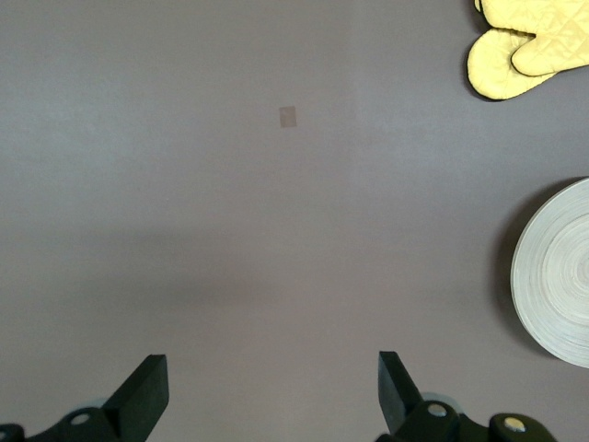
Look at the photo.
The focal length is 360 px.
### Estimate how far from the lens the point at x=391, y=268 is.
Around 55.9 centimetres.

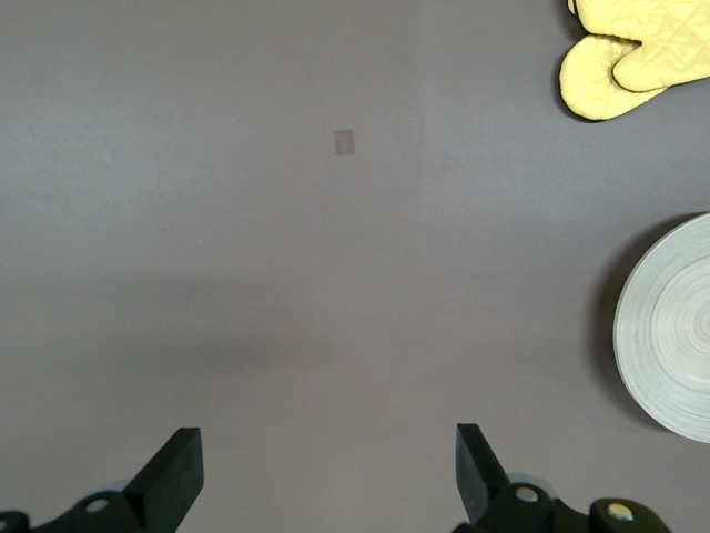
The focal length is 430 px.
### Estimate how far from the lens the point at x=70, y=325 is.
Around 56.3 centimetres.

